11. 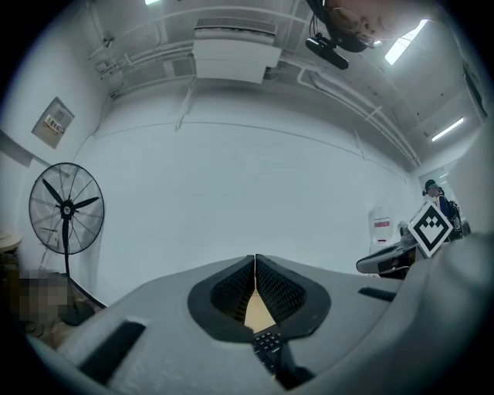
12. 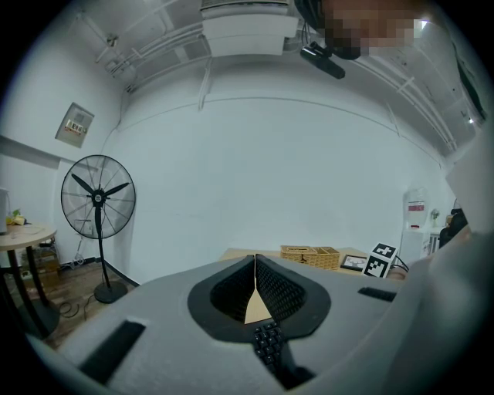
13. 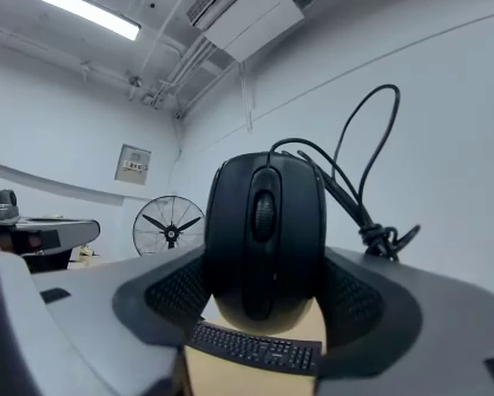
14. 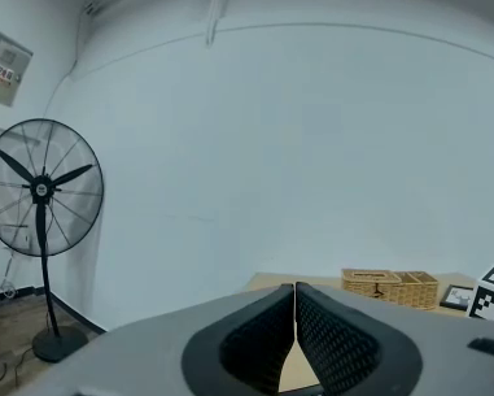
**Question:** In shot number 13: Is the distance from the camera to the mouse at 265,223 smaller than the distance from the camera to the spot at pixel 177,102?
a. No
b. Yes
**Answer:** b. Yes

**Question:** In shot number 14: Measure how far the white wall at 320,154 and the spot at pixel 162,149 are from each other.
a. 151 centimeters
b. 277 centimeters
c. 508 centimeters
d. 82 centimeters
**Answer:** d. 82 centimeters

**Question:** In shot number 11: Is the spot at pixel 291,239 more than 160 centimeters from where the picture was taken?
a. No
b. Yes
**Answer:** a. No

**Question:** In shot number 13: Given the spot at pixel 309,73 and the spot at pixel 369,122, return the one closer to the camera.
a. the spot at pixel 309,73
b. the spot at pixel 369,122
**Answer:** b. the spot at pixel 369,122

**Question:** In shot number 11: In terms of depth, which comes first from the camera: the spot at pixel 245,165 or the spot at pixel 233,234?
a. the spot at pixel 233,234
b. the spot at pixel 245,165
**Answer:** a. the spot at pixel 233,234

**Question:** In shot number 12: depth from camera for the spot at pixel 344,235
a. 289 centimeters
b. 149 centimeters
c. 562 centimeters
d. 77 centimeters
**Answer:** d. 77 centimeters

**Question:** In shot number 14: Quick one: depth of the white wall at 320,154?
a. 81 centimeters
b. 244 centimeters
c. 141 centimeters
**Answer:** a. 81 centimeters

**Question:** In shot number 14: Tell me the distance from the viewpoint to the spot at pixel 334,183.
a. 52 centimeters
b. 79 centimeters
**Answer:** b. 79 centimeters

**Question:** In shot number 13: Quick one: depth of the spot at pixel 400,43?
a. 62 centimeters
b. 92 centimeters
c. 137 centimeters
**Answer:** a. 62 centimeters

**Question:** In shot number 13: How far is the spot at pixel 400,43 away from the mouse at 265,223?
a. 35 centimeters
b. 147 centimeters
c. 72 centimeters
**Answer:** b. 147 centimeters

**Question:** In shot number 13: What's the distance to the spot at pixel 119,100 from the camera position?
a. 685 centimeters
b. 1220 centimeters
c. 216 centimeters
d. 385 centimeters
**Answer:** c. 216 centimeters

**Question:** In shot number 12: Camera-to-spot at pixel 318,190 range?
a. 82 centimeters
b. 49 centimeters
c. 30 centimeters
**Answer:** a. 82 centimeters

